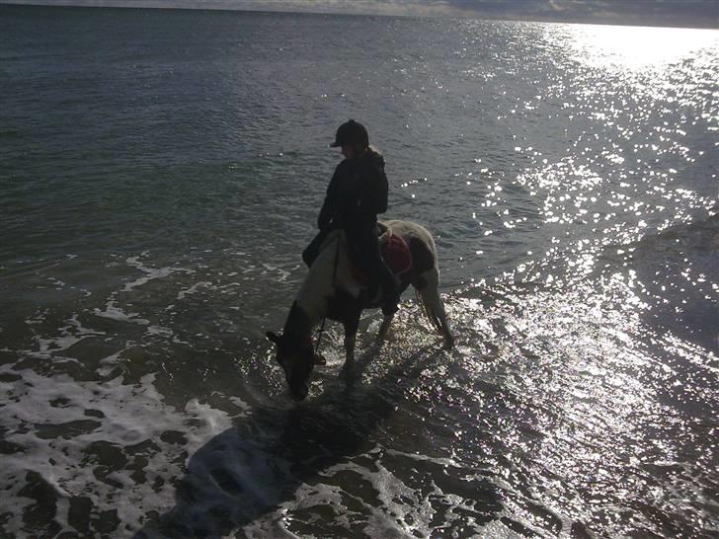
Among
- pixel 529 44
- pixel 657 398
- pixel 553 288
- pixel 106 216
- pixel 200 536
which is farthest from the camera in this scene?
pixel 529 44

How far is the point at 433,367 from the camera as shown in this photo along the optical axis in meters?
7.95

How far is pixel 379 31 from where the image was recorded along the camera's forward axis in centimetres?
7850

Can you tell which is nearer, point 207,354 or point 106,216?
point 207,354

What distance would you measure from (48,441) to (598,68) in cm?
5030

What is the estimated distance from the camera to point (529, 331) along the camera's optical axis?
8.90 metres

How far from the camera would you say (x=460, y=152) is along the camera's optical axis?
1964 centimetres

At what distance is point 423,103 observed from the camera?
28.8 m

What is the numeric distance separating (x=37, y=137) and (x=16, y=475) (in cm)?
1536

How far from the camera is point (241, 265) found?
10852 millimetres

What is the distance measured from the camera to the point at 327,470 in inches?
238

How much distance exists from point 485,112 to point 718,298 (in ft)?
61.4

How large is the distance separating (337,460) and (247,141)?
15.0 m

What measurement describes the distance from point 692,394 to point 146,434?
19.9 feet

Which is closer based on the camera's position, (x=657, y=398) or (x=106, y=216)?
(x=657, y=398)

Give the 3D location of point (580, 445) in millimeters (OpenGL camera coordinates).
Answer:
(2196, -1754, -6379)

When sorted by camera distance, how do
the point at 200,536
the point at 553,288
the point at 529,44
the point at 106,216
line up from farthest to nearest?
the point at 529,44 → the point at 106,216 → the point at 553,288 → the point at 200,536

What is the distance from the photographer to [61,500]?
17.7ft

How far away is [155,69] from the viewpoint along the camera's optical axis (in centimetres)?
3428

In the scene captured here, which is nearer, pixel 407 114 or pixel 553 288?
pixel 553 288

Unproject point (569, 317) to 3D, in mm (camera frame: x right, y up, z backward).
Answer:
(3067, -700, -9367)

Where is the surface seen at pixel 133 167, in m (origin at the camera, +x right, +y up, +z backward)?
(-5.70, 2.58, -16.19)

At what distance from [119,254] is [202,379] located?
439 centimetres
